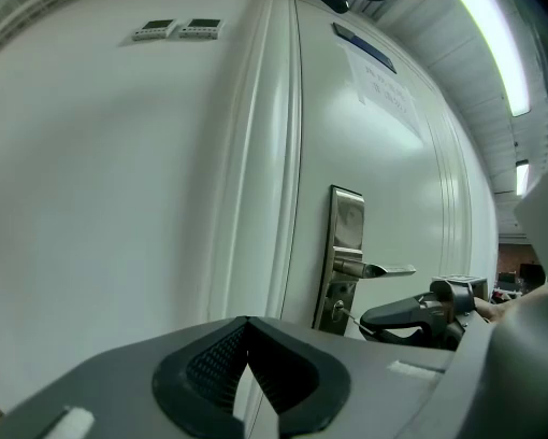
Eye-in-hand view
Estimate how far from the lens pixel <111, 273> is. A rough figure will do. About 138 mm.
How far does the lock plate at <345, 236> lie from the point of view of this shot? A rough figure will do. About 257 mm.
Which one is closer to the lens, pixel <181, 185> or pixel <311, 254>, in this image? Pixel <181, 185>.
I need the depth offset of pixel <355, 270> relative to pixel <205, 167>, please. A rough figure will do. About 34 mm.
